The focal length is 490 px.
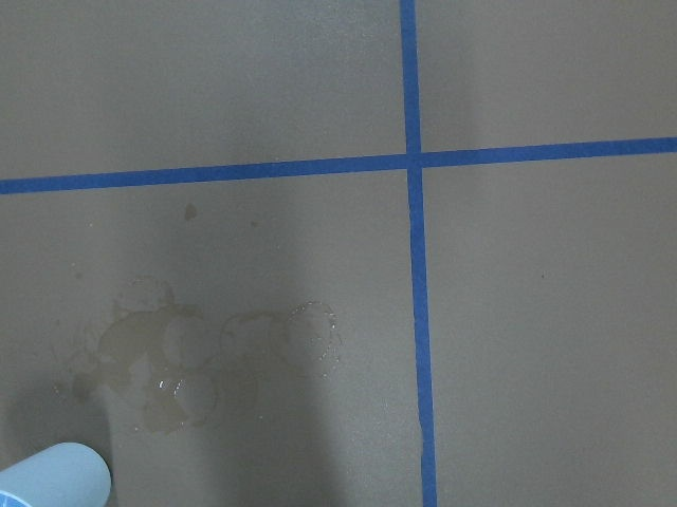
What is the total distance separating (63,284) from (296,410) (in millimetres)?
185

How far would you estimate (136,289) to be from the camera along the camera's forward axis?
34.0cm

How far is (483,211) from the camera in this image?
1.079 feet

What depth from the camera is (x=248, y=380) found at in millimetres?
341

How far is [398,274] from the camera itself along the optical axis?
333 mm

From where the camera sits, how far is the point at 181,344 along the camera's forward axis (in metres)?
0.34

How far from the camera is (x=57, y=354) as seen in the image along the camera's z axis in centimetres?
34.5

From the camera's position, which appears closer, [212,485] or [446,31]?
[446,31]

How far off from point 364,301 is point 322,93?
5.67 inches

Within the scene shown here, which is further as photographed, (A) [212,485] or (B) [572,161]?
(A) [212,485]

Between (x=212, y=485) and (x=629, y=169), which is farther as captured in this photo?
(x=212, y=485)

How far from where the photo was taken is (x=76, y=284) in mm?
341

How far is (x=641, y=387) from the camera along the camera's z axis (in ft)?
1.09

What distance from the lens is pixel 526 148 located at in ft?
1.07

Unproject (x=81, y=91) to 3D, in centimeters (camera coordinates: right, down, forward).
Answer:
(-17.6, -11.0, 33.3)

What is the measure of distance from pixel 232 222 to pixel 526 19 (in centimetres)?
23.8

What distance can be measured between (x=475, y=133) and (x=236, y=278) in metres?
0.19

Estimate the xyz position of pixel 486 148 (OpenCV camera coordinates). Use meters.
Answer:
(0.098, -0.069, 0.326)

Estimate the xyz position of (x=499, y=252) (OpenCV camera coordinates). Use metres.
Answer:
(0.109, 0.001, 0.330)

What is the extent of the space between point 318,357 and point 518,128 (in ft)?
0.68

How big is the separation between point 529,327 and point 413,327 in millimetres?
79
